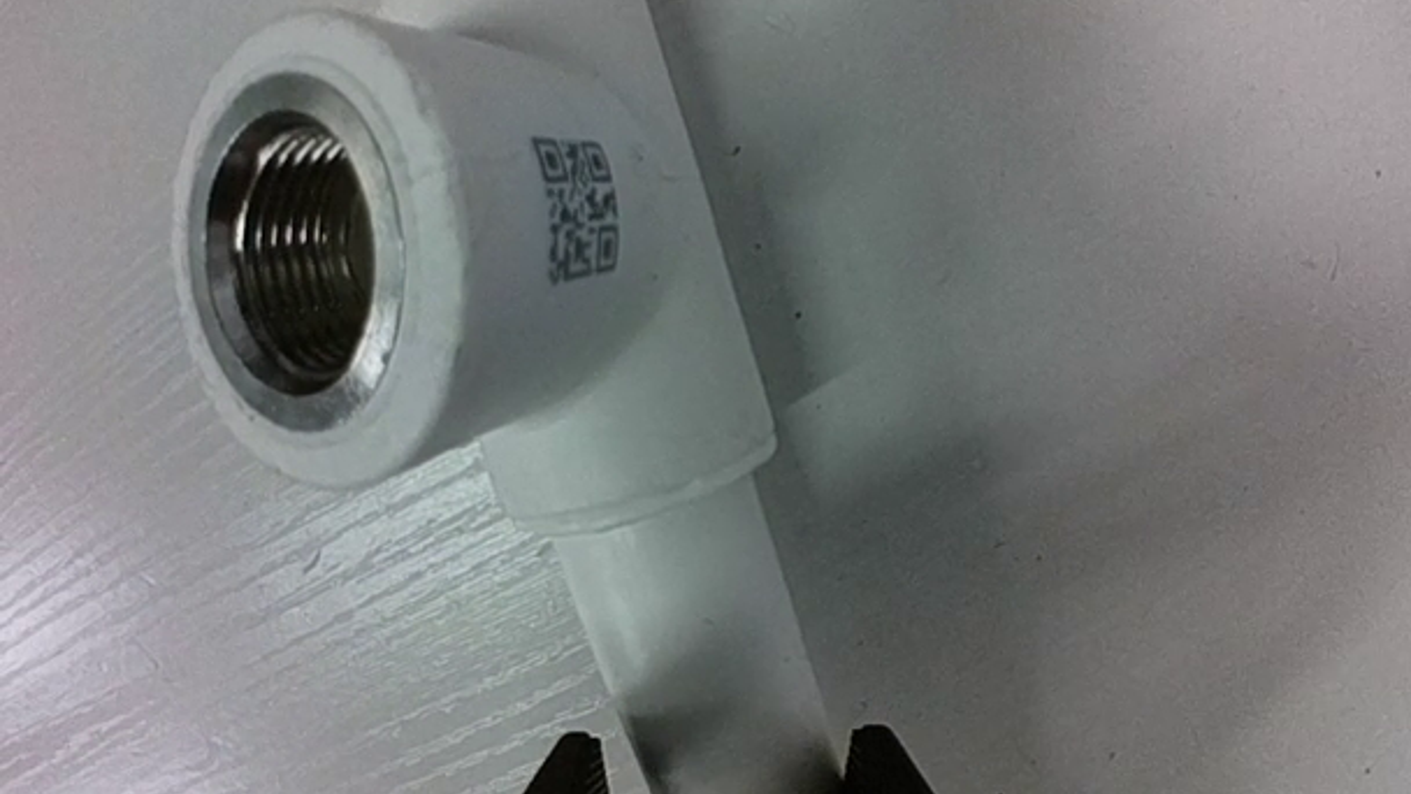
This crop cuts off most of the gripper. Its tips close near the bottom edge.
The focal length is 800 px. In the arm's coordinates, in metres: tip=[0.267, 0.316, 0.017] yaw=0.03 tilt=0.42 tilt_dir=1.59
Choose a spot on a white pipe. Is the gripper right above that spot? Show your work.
White pipe: pixel (697, 672)
Where the gripper would land: (743, 759)
Gap right in the picture ≈ -0.005 m
Gap up in the picture ≈ 0.017 m
Picture right, in the arm's axes = (cos(yaw), sin(yaw)) = (cos(0.03), sin(0.03)) = (1.000, 0.030)
Picture up, in the arm's axes = (-sin(yaw), cos(yaw)) = (-0.030, 1.000)
Move = gap right × picture right + gap up × picture up = -0.005 × (1.000, 0.030) + 0.017 × (-0.030, 1.000) = (-0.006, 0.017) m
Target = tip + move = (0.267, 0.316) + (-0.006, 0.017) = (0.261, 0.333) m
Length of the move = √((-0.006)² + 0.017²) = 0.018 m
Lined up (within 0.02 m)? 0.018 < 0.02, so yes
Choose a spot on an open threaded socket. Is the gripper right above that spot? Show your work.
Open threaded socket: pixel (291, 254)
Where the gripper would land: (743, 759)
Gap right in the picture ≈ -0.037 m
Gap up in the picture ≈ 0.061 m
Picture right, in the arm's axes = (cos(yaw), sin(yaw)) = (cos(0.03), sin(0.03)) = (1.000, 0.030)
Picture up, in the arm's axes = (-sin(yaw), cos(yaw)) = (-0.030, 1.000)
Move = gap right × picture right + gap up × picture up = -0.037 × (1.000, 0.030) + 0.061 × (-0.030, 1.000) = (-0.039, 0.060) m
Target = tip + move = (0.267, 0.316) + (-0.039, 0.060) = (0.228, 0.376) m
Length of the move = √((-0.039)² + 0.060²) = 0.072 m
Lined up (within 0.02 m)? 0.072 ≥ 0.02, so no
